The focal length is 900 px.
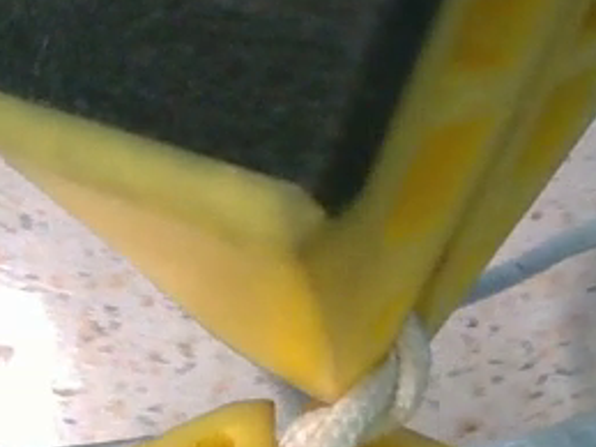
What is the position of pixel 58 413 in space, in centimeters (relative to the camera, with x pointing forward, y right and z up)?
(21.7, -5.6, -4.4)

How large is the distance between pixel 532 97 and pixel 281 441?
0.038 metres

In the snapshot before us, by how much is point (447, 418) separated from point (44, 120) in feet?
0.511

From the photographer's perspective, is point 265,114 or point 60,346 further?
point 60,346

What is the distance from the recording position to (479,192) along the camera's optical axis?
0.071 meters

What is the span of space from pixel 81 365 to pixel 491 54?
18.2cm

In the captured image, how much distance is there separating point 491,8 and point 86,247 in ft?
0.630

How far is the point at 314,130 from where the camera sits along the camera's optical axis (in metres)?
0.048

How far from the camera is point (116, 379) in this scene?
21.8 centimetres

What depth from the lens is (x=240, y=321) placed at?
71 mm

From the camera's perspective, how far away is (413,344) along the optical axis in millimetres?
78

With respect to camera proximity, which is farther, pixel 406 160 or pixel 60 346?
pixel 60 346

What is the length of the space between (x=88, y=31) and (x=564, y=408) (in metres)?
0.167

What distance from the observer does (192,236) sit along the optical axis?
0.192 feet

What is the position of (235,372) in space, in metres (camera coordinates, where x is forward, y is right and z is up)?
(0.214, -0.015, -0.034)

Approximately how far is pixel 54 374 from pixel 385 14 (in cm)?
19.4

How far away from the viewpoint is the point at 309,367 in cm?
7.2

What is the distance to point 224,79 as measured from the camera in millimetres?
50

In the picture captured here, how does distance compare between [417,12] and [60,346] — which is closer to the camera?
[417,12]

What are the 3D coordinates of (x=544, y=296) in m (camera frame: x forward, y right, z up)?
(0.209, 0.056, -0.016)

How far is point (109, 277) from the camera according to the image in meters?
0.229
